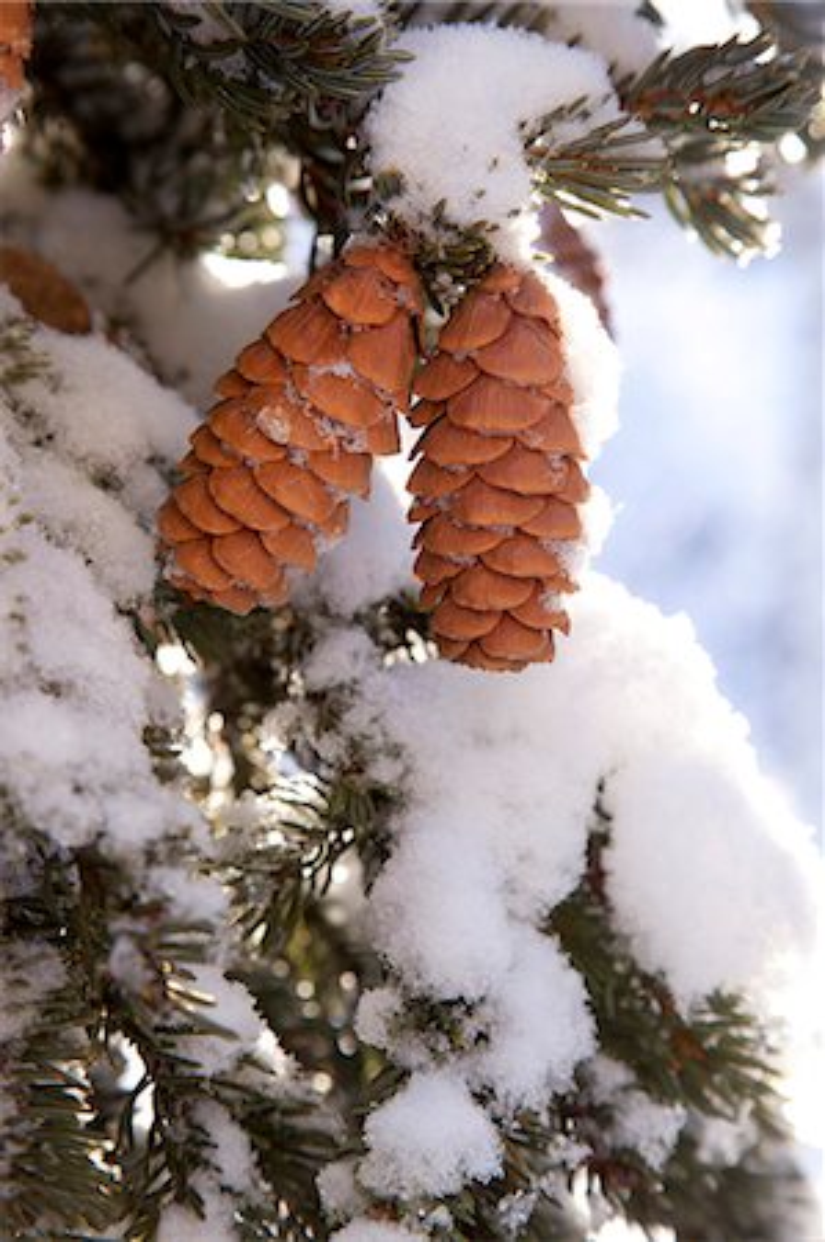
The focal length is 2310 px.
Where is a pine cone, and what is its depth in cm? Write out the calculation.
Position in the image: (498, 476)
Edge pixels: (495, 669), (500, 266)
Apparent size = √((500 - 495)² + (669 - 266)²) = 403 px
Physical size ≈ 10.0 cm
Distance = focal length · physical size / apparent size = 2310 · 10.0 / 403 = 57.3 cm
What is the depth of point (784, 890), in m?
0.654
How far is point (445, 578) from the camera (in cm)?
58.5
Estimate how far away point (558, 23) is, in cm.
63.5
